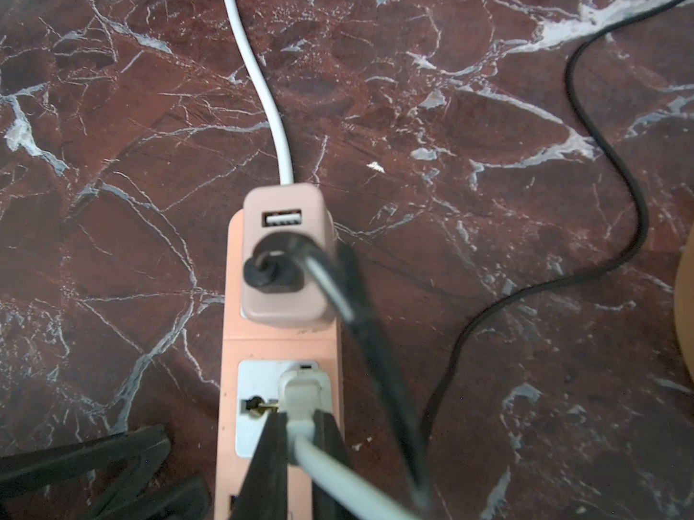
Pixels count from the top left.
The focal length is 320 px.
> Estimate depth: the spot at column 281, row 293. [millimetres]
~91 millimetres
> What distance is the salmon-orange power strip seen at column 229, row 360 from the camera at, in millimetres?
~133 millimetres
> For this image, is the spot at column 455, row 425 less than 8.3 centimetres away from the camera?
no
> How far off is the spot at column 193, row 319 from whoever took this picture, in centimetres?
~16.6 centimetres
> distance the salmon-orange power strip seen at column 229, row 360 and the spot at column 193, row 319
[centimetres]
~4.8 centimetres
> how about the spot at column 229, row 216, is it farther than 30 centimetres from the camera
no
